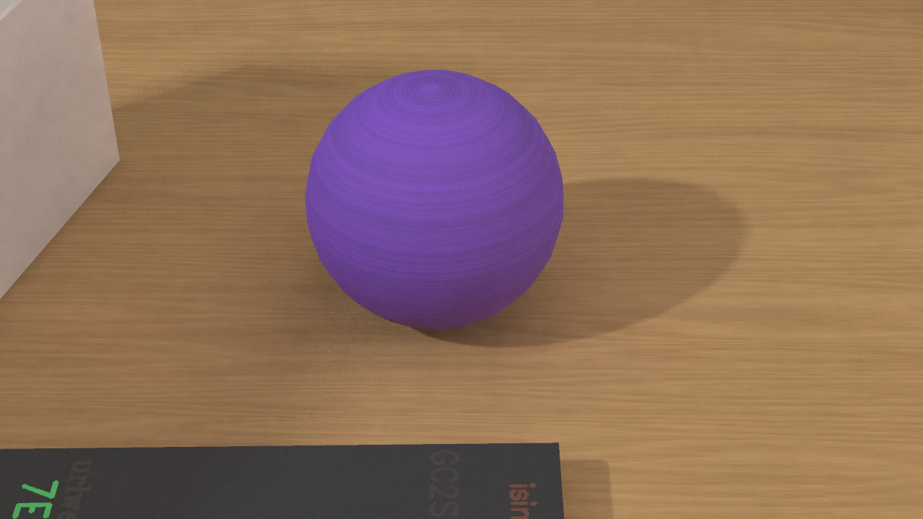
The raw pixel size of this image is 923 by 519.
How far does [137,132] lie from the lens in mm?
516

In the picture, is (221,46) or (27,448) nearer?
(27,448)

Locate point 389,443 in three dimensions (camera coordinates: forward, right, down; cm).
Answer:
(39.6, -1.7, 4.5)

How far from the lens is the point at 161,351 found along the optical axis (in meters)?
0.43

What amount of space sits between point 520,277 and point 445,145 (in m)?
0.04

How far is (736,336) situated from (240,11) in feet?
0.80

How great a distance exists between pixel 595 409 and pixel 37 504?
0.14m

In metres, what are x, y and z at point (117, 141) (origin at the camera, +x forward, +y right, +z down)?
(0.512, -0.108, -0.037)

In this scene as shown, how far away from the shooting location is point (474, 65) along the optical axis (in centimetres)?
54.8

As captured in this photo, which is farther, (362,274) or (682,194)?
(682,194)

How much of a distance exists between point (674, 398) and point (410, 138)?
9.3cm

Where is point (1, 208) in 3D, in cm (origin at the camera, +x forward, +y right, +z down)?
(43.8, -12.3, -1.4)

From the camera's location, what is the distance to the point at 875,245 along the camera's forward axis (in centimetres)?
46.0

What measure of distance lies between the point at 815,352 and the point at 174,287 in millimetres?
173

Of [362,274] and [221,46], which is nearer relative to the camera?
[362,274]

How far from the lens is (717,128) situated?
1.680 feet

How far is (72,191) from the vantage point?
1.559 ft

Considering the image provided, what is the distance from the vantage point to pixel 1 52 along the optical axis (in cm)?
42.6

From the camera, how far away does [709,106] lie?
1.717 feet

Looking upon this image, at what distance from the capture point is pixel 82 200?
48.2cm

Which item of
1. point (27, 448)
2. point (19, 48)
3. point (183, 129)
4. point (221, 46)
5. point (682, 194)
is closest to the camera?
point (27, 448)

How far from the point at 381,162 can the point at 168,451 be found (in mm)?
85

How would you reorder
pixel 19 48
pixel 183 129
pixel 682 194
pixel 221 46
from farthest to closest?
pixel 221 46 → pixel 183 129 → pixel 682 194 → pixel 19 48
